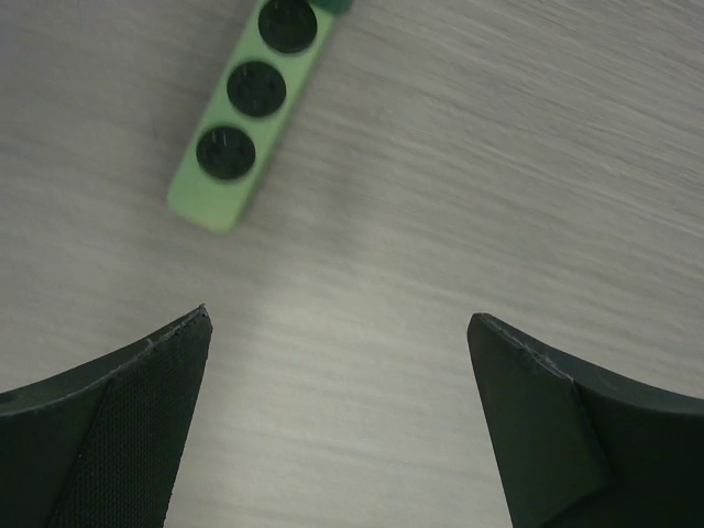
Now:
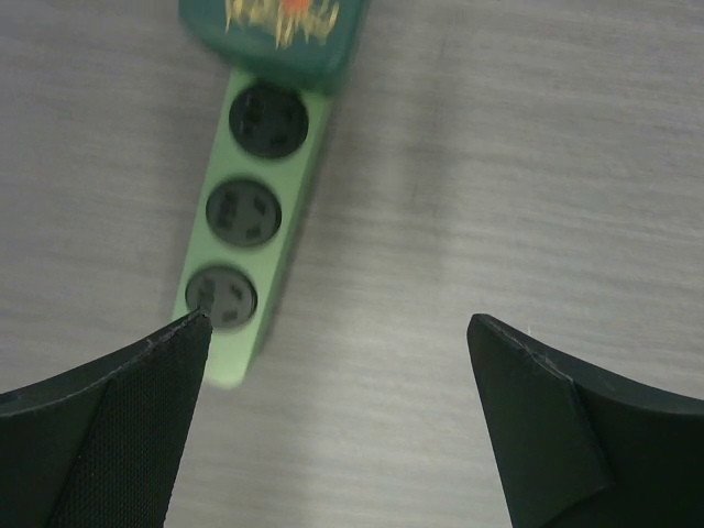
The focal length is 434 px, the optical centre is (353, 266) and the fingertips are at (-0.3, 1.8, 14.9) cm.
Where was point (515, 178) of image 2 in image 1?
[450, 114]
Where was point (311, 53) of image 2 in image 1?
out of view
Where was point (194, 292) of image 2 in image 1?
[205, 143]
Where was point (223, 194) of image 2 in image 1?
[245, 70]
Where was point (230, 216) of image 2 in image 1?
[246, 88]
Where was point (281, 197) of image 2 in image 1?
[287, 84]
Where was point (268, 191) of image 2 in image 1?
[280, 76]
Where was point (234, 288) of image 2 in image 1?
[239, 146]
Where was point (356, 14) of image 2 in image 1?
out of view
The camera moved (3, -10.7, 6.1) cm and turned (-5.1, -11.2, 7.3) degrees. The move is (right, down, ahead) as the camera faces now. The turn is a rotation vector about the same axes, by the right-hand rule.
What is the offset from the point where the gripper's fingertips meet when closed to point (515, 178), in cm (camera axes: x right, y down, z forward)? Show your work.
In image 1: (450, 114)
Lens distortion: small
Without the rotation = (450, 114) rotated by (5.1, 11.2, -7.3) degrees = (525, 40)
Disparity in y = 40 − 178 = -138 px
Pixels from centre = 40 − 266 = -226 px
Depth = (focal length × move down − pixels from centre × move ahead) ÷ disparity = (434 × (-10.7) − (-226) × 6.1) ÷ (-138) = (-4643.8 − (-1378.6)) ÷ (-138) = -3265.2 ÷ (-138) = 23.7 cm
Right of the camera = (x − centre x) × depth ÷ focal length = (515 − 353) × 23.7 ÷ 434 = 8.8 cm
Down from the camera = (y − centre y) × depth ÷ focal length = (178 − 266) × 23.7 ÷ 434 = -4.8 cm
Offset = (right, down, depth) − fingertips = (8.8, -4.8, 23.7) − (-0.3, 1.8, 14.9) = (9.1, -6.6, 8.8) cm
Between the fingers? no
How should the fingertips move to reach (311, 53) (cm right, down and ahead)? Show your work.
In image 1: out of view, so can't triangulate
Estimated depth ≈ 14.2 cm
Right of the camera = (x − centre x) × depth ÷ focal length = (311 − 353) × 14.2 ÷ 434 = -1.4 cm
Down from the camera = (y − centre y) × depth ÷ focal length = (53 − 266) × 14.2 ÷ 434 = -7.0 cm
Offset = (right, down, depth) − fingertips = (-1.4, -7.0, 14.2) − (-0.3, 1.8, 14.9) = (-1.1, -8.8, -0.7) cm
Between the fingers? no
